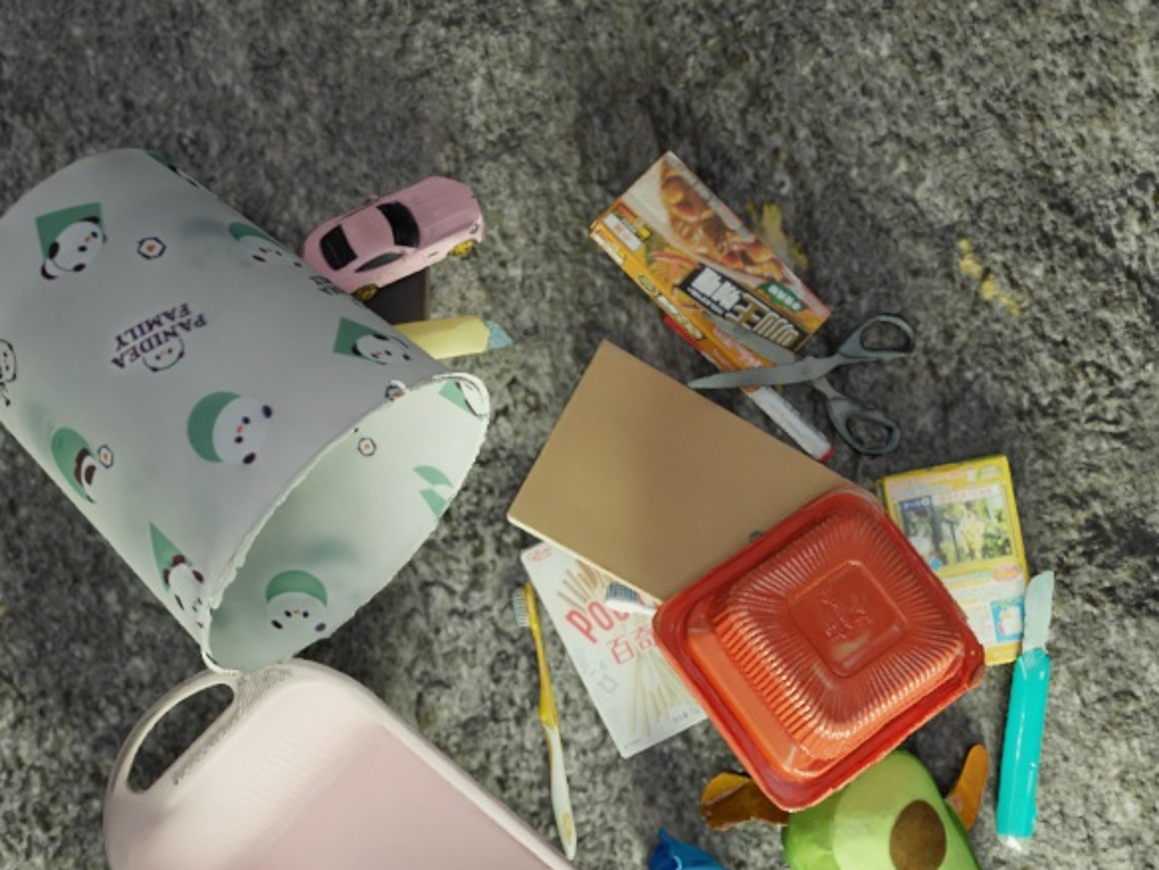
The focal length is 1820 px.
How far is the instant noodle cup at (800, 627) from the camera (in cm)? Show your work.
Edge pixels: (708, 718), (927, 563)
True span across the line of sight ≈ 17.1 cm
Apparent span = √((927 - 708)² + (718 - 563)²) = 268 px
Distance from the camera = focal length · true span / apparent span = 1820 · 17.1 / 268 = 116.1 cm
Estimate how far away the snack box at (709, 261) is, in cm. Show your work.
Edge pixels: (632, 183), (797, 349)
True span across the line of sight ≈ 15.5 cm
Apparent span = √((797 - 632)² + (349 - 183)²) = 234 px
Distance from the camera = focal length · true span / apparent span = 1820 · 15.5 / 234 = 120.6 cm
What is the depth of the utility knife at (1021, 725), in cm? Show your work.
Edge pixels: (1041, 572), (1012, 845)
True span across the line of sight ≈ 18.6 cm
Apparent span = √((1041 - 1012)² + (845 - 572)²) = 275 px
Distance from the camera = focal length · true span / apparent span = 1820 · 18.6 / 275 = 123.1 cm
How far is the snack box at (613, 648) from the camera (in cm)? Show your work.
Edge pixels: (540, 541), (650, 748)
True span across the line of sight ≈ 15.8 cm
Apparent span = √((650 - 540)² + (748 - 541)²) = 234 px
Distance from the camera = focal length · true span / apparent span = 1820 · 15.8 / 234 = 122.9 cm
